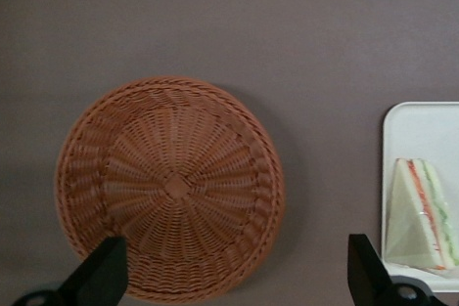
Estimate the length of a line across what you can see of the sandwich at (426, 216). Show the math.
Real size ≈ 13.8 cm
Edge pixels: (423, 270), (430, 165)
Size in pixels = sqrt((430 - 423)^2 + (270 - 165)^2) = 105 px
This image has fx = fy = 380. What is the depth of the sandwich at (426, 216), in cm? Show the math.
Distance from the camera = focal length * real size / size in pixels = 380 * 13.8 / 105 = 49.9 cm
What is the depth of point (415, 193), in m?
0.515
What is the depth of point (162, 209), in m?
0.522
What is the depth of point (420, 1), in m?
0.510
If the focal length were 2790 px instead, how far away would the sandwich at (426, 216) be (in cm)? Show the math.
Distance from the camera = focal length * real size / size in pixels = 2790 * 13.8 / 105 = 366.7 cm
